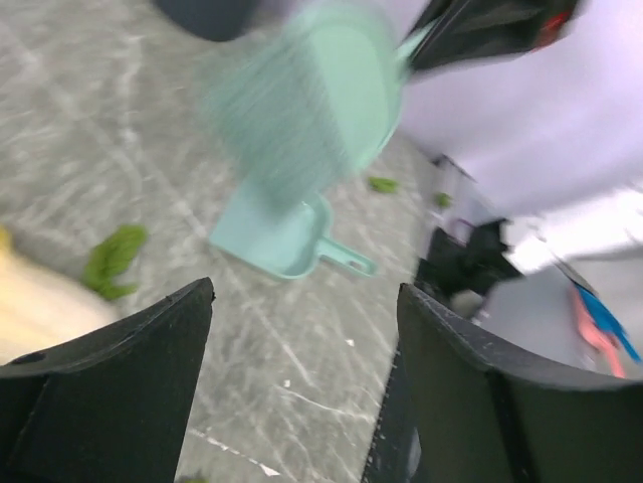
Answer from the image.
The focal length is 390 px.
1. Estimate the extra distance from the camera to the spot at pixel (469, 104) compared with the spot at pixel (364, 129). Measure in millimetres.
Estimated 476 mm.
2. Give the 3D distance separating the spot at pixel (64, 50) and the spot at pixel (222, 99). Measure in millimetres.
It comes to 369 mm.
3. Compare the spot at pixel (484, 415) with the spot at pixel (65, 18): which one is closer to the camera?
The spot at pixel (484, 415) is the nearer one.
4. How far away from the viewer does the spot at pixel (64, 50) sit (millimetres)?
Its depth is about 430 mm.
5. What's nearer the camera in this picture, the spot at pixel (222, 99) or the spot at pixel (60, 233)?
The spot at pixel (222, 99) is closer.
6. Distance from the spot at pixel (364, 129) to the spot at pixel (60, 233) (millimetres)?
About 307 mm apart.
